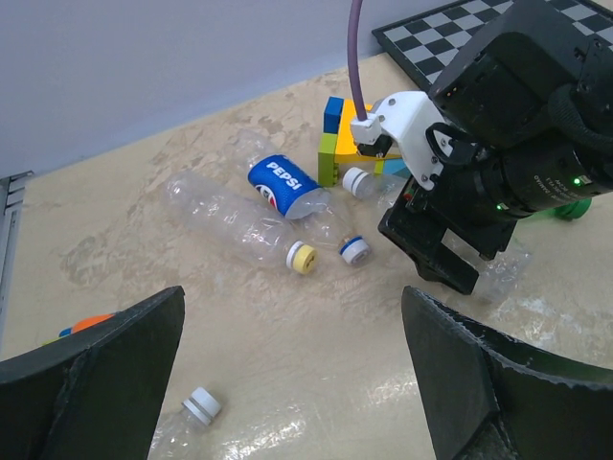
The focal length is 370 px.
1. Which is it in the photo: is the white cap at (x=201, y=402) to the left or to the right of the yellow cap at (x=303, y=256)? Format: JSON
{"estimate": "left"}
2. Vertically in the image, from the yellow cap at (x=303, y=256) to the white cap at (x=201, y=402): up or down? Format: JSON
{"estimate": "down"}
3. Hey, if I nudge the gripper 30 cm forward, are the fingertips going to end up past the yellow cap at (x=303, y=256)? Format: JSON
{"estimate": true}
